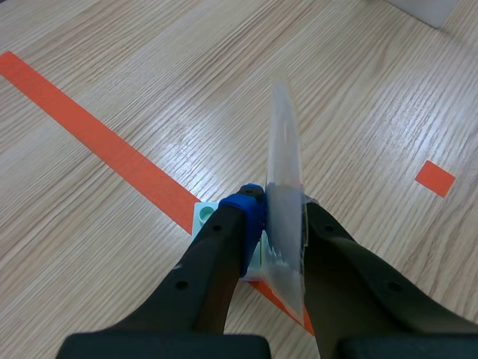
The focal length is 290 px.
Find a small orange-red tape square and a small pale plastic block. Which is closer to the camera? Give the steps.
Small orange-red tape square: at (432, 176), depth ≈ 18.7 cm
Small pale plastic block: at (202, 212), depth ≈ 15.7 cm
Depths: 15.7 < 18.7
Answer: small pale plastic block
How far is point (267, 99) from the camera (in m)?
0.218
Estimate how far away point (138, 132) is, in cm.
21.2
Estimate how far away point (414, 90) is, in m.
0.216
